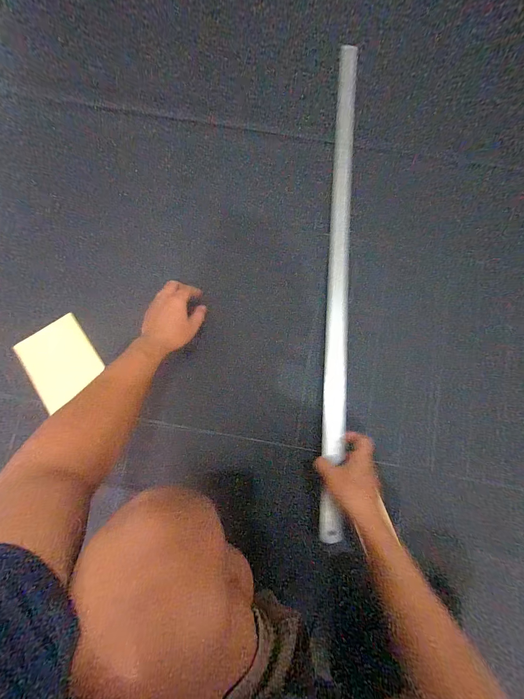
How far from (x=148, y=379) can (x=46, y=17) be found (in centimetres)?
81.4

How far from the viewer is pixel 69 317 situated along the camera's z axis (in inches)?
22.09

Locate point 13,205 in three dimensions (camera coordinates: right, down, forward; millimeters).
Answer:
(-506, -293, 587)

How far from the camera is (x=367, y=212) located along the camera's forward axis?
58.5 centimetres

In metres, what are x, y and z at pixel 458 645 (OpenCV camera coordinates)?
(0.208, 0.314, 0.306)

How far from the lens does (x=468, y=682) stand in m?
0.288

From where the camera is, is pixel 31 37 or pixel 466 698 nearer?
pixel 466 698

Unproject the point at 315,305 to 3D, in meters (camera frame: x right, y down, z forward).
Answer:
(0.109, -0.089, 0.583)

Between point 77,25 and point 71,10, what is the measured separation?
1.61 inches

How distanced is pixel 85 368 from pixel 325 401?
454 mm

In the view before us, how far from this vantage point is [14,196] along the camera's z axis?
0.584 meters

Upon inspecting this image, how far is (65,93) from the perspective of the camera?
23.32 inches

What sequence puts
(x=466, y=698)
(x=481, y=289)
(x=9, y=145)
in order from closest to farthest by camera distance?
1. (x=466, y=698)
2. (x=481, y=289)
3. (x=9, y=145)

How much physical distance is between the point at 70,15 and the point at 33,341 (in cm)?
67.8

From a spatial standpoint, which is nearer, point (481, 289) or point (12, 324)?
point (481, 289)

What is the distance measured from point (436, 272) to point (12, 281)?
0.829 m

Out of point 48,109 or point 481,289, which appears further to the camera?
point 48,109

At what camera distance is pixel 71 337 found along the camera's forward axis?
1.796ft

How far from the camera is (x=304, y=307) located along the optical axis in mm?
592

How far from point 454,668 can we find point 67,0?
1.247 metres

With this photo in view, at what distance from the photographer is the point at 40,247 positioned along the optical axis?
0.636 meters

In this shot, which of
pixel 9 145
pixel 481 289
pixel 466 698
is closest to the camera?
pixel 466 698

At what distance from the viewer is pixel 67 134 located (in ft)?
1.979
